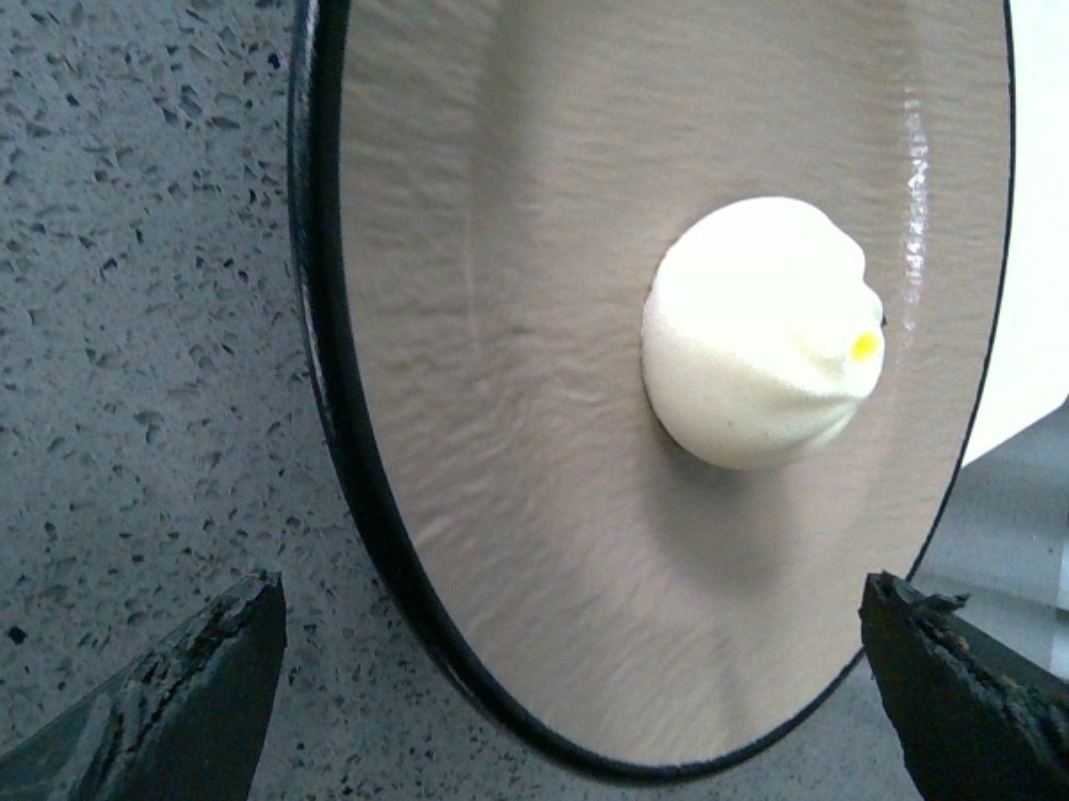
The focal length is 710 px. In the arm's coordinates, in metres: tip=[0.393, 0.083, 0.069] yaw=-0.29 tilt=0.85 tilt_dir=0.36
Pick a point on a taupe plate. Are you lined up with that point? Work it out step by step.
Taupe plate: at (640, 604)
Spot straight below the gripper: (512, 580)
Offset right in the picture ~ 0.041 m
Offset up in the picture ~ -0.013 m
Picture right, in the arm's axes = (cos(yaw), sin(yaw)) = (cos(-0.29), sin(-0.29)) = (0.958, -0.286)
Picture up, in the arm's axes = (-sin(yaw), cos(yaw)) = (0.286, 0.958)
Move = offset right * picture right + offset up * picture up = 0.041 * (0.958, -0.286) + (-0.013) * (0.286, 0.958) = (0.036, -0.024) m
Goal = tip + move = (0.393, 0.083) + (0.036, -0.024) = (0.429, 0.059) m
Distance to move = sqrt(0.036**2 + (-0.024)**2) = 0.043 m
Lined up (within 0.02 m)? 0.043 >= 0.02, so no
